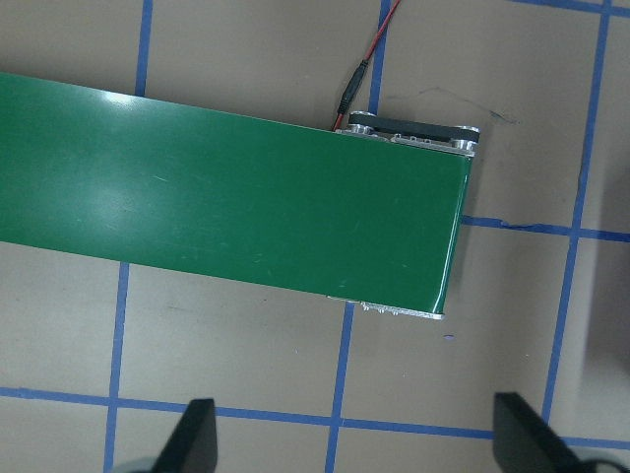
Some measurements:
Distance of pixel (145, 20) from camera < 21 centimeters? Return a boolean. False
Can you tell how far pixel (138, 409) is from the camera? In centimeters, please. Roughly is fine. 50 centimeters.
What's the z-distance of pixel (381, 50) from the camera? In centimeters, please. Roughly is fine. 48 centimeters.
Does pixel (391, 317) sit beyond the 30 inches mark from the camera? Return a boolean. False
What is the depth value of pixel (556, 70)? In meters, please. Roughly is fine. 0.49 meters.
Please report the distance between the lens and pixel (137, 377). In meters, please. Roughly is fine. 0.50 meters.
